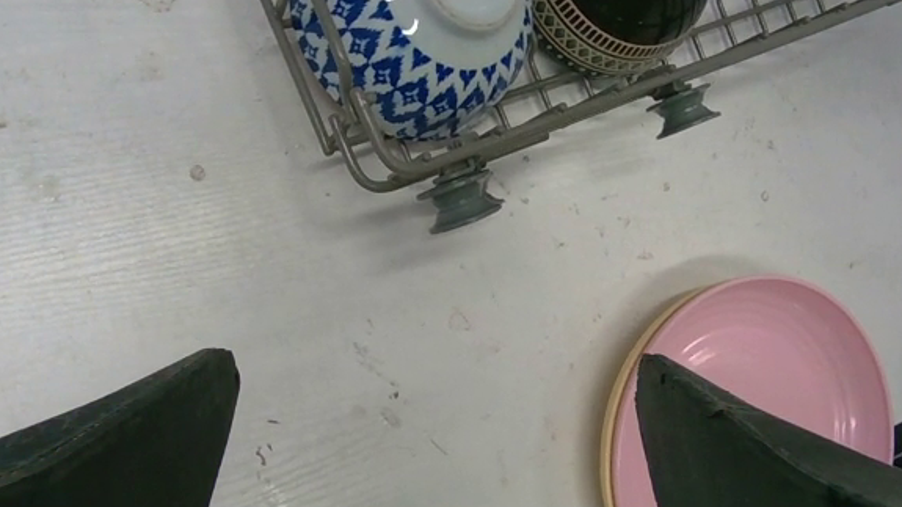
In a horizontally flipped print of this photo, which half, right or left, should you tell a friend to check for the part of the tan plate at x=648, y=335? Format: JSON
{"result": "left"}

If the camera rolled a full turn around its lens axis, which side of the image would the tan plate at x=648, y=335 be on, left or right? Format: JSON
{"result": "right"}

